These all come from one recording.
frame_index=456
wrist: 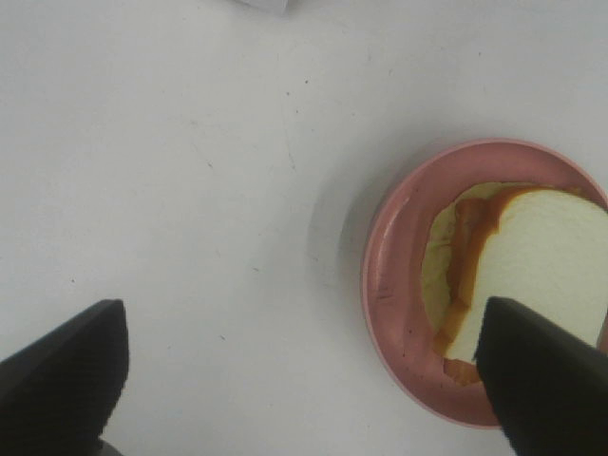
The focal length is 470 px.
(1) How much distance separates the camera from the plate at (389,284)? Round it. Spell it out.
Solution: fourteen inches
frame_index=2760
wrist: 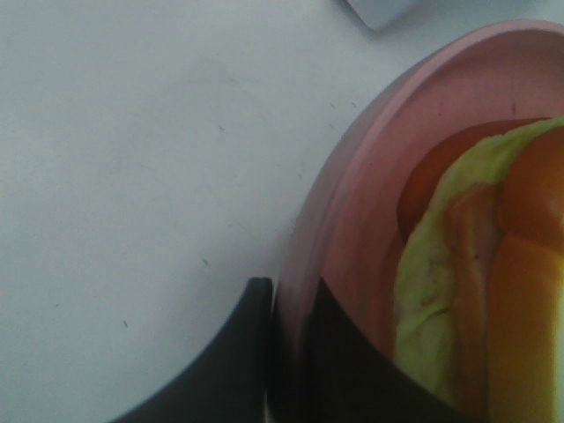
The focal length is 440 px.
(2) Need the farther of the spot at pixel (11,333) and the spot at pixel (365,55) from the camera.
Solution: the spot at pixel (365,55)
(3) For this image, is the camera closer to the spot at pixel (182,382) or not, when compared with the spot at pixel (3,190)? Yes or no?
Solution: yes
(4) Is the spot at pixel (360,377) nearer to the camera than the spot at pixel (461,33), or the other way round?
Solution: the spot at pixel (360,377)
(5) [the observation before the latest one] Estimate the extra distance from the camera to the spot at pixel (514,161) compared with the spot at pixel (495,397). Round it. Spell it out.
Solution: nine inches
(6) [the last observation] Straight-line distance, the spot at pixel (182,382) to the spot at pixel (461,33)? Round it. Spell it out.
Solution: fourteen inches
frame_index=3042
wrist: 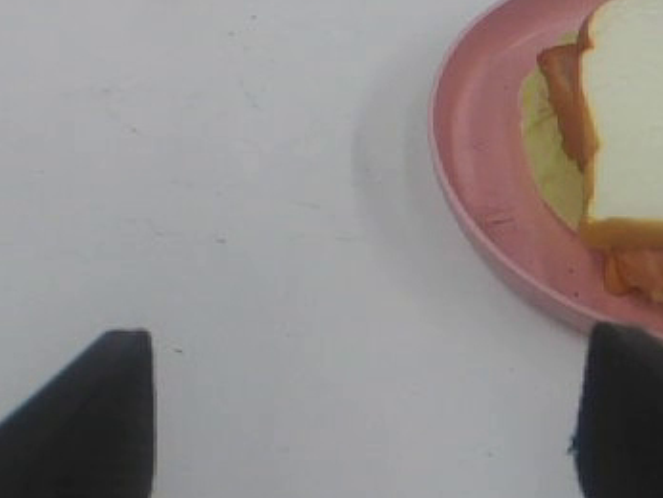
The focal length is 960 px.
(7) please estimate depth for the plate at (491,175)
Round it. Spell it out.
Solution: seventeen inches
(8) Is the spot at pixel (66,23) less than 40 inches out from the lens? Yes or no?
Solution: yes
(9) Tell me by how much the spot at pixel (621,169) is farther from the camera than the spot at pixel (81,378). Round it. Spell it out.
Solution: ten inches
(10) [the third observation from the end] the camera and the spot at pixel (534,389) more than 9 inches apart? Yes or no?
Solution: no
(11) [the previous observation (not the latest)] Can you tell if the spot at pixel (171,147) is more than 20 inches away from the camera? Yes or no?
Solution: no
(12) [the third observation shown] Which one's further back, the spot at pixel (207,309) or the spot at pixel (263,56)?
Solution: the spot at pixel (263,56)
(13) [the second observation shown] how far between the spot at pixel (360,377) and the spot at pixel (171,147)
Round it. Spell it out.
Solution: eight inches
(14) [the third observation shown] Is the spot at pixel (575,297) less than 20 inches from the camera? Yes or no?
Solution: yes
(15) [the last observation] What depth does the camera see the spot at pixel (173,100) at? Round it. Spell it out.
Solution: nineteen inches
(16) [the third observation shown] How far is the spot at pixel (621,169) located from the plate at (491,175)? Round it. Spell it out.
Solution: three inches
